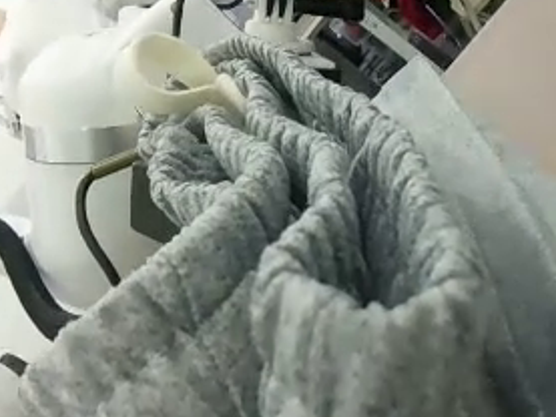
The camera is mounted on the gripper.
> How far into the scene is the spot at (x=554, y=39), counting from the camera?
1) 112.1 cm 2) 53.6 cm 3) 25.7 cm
2
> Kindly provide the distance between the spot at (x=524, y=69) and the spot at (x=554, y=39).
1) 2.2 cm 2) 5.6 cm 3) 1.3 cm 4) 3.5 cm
4
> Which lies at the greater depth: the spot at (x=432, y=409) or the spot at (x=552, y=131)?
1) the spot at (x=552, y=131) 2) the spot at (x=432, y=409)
1
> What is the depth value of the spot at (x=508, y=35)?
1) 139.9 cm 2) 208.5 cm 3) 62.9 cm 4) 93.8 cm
3
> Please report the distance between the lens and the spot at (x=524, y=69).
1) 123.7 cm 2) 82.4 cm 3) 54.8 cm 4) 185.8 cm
3
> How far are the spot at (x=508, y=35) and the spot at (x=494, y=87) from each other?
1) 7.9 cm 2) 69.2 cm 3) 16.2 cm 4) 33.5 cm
1
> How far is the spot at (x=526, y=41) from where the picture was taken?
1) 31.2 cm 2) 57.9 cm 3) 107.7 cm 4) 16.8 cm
2
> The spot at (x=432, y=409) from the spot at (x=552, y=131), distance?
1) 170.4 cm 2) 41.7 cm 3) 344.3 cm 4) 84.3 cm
2
